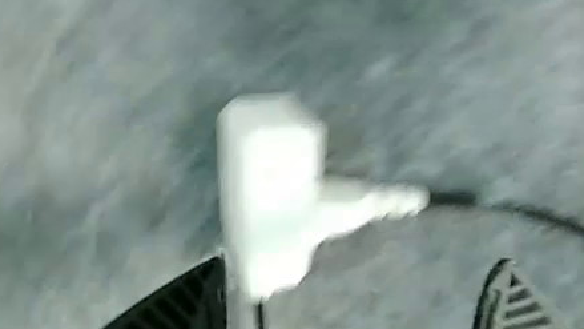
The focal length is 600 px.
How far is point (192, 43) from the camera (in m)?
0.168
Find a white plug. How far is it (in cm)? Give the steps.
Pixel: (280, 209)
Endpoints: (246, 96), (332, 238)
Size in the image = √((332 − 246)² + (238 − 96)²) = 166 px
Real size ≈ 5.0 cm
Depth = focal length × real size ÷ size in the image = 600 × 5.0 ÷ 166 = 18.1 cm
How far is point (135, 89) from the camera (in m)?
0.174
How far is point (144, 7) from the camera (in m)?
0.164
